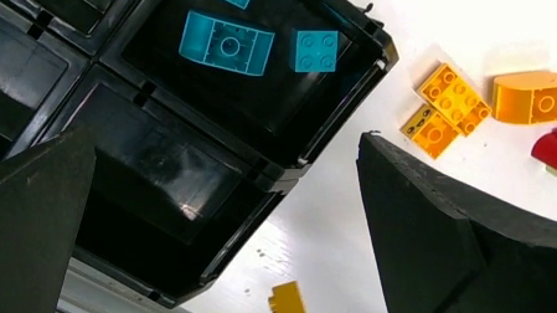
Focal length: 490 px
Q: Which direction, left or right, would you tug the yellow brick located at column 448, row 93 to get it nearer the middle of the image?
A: left
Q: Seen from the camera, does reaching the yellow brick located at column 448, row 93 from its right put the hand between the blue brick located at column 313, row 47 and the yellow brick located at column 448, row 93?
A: no
